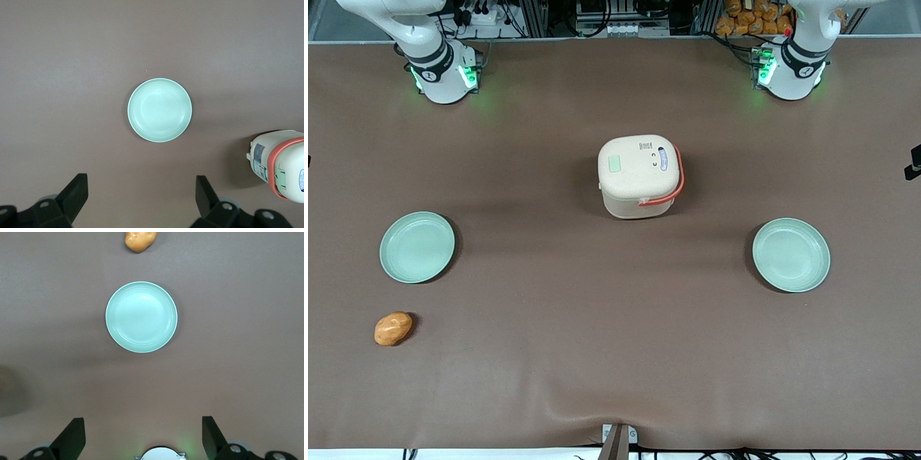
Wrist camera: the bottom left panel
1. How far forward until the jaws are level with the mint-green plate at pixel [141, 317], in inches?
16.6in.
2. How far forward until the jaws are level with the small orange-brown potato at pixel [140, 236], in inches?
13.6in.
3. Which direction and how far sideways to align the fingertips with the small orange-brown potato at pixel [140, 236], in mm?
Left: 32mm.
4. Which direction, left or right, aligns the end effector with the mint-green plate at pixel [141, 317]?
Left.
